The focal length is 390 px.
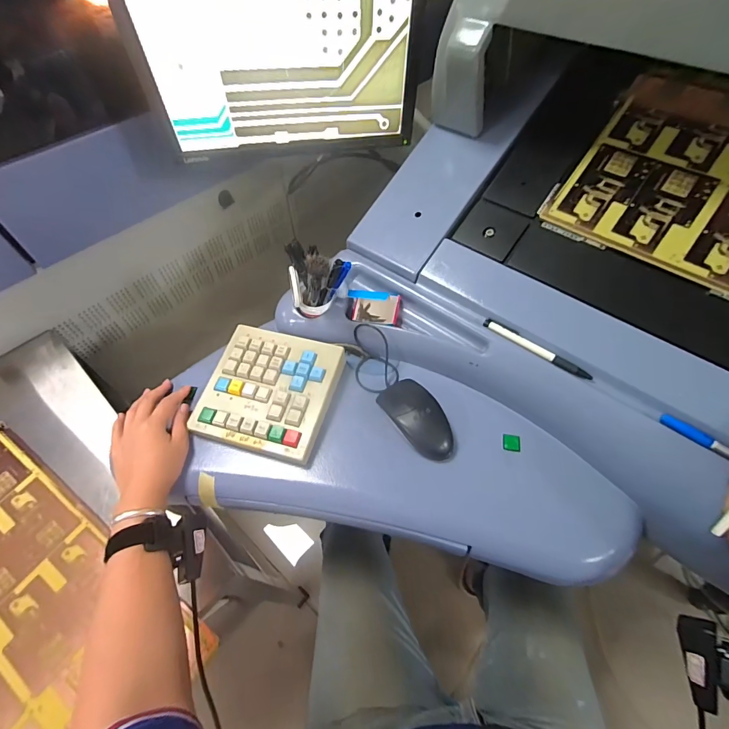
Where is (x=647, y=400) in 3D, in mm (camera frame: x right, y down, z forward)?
(306, 39, 420)

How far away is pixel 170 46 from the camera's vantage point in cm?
48.4

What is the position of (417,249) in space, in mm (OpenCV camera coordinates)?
(74, -160, 538)

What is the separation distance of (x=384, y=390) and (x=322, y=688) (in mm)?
419

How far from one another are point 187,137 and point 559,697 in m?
0.929

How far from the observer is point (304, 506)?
0.486 metres

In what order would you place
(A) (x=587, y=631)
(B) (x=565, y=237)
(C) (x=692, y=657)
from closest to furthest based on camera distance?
(C) (x=692, y=657), (B) (x=565, y=237), (A) (x=587, y=631)

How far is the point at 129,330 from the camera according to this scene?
0.882 meters

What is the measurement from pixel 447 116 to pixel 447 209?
0.449 ft

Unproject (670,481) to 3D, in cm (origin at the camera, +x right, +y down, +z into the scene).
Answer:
(31.7, 12.1, 40.1)

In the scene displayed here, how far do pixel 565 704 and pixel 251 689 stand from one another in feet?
2.440

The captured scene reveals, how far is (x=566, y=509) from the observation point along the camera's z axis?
0.455 metres

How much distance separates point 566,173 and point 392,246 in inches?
9.42

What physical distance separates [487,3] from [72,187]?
0.649 meters

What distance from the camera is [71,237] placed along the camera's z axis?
66.9 centimetres

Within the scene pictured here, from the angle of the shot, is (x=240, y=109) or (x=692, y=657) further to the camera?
(x=240, y=109)

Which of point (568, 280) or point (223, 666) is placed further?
point (223, 666)

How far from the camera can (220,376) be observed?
1.680ft

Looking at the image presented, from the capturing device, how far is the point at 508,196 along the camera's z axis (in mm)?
518

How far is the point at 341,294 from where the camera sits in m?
0.537

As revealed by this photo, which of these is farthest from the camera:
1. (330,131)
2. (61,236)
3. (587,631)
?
(587,631)

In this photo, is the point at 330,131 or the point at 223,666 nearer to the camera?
the point at 330,131

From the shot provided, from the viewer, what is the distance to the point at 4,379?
29.33 inches
